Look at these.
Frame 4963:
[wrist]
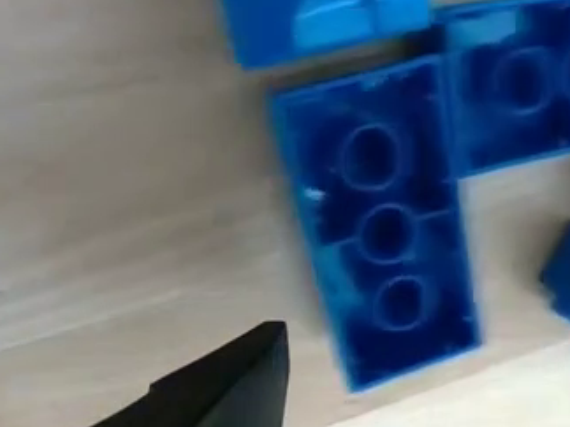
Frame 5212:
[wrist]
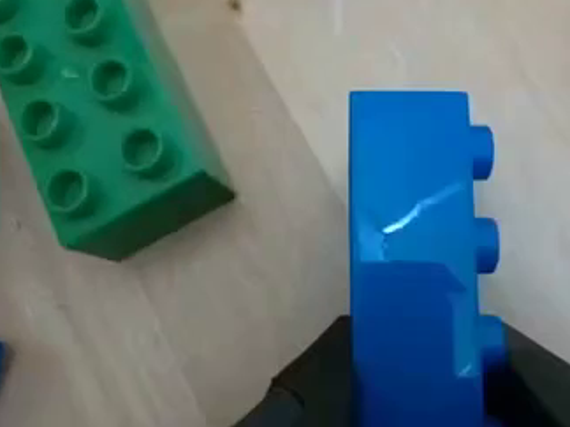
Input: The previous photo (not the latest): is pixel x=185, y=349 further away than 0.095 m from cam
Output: yes
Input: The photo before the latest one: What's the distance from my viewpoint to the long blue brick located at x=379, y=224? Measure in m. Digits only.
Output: 0.11
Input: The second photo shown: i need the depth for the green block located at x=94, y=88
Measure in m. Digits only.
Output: 0.11
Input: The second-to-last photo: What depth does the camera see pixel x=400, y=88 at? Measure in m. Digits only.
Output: 0.10
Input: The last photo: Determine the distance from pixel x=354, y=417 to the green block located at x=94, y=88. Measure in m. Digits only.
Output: 0.08
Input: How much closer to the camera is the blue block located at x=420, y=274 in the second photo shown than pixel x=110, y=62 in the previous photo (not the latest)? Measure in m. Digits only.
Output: 0.03
